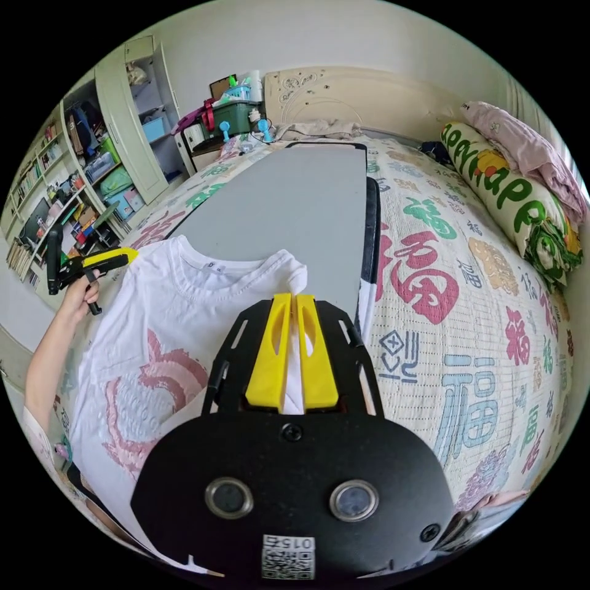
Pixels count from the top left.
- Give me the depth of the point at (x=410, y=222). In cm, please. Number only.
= 32
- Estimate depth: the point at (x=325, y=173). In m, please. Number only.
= 0.46
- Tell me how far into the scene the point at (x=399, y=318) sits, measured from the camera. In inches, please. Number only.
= 9
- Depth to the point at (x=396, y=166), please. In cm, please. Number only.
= 53
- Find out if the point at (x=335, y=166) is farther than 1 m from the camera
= No.
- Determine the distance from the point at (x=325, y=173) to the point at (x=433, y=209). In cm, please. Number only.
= 34
